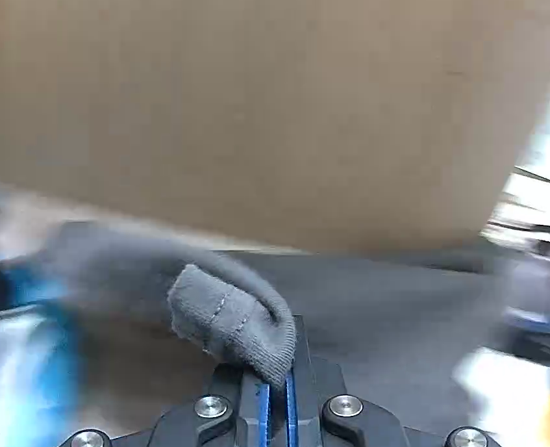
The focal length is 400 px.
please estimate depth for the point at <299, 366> About 89 millimeters.
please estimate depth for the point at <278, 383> About 84 millimeters.
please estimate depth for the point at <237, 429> About 70 millimeters.
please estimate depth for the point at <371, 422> About 66 millimeters.
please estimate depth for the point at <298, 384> About 83 millimeters.
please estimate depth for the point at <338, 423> About 67 millimeters.
